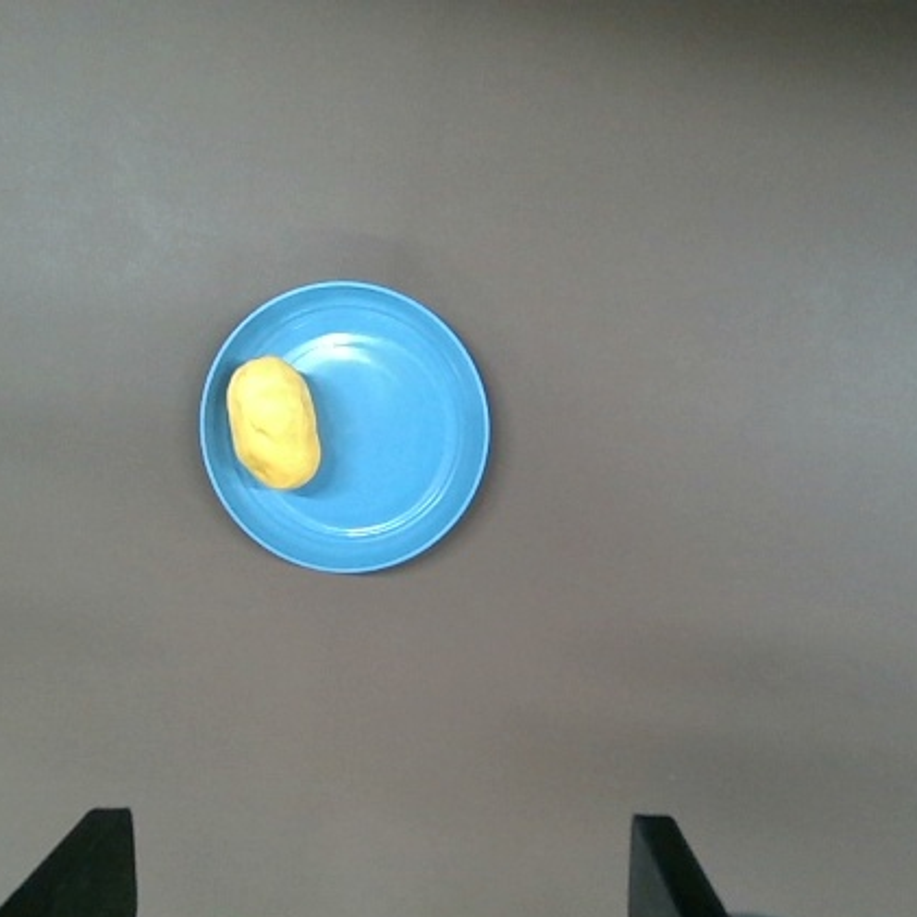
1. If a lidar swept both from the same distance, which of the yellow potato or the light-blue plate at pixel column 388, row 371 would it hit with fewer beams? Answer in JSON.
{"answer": "the yellow potato"}
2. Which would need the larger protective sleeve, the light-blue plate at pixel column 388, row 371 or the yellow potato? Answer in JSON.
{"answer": "the light-blue plate"}
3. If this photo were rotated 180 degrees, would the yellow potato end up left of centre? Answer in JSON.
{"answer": "no"}
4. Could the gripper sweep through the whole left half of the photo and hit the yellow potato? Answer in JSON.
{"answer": "yes"}
